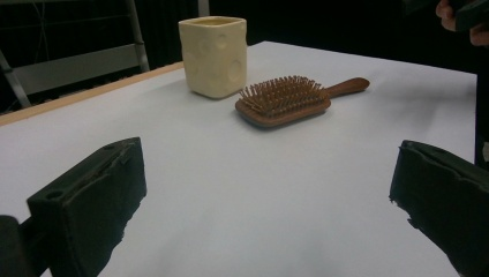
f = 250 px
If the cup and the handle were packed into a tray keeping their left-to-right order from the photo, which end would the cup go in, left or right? left
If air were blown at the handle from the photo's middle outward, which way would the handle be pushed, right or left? right
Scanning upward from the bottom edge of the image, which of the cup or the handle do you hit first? the handle
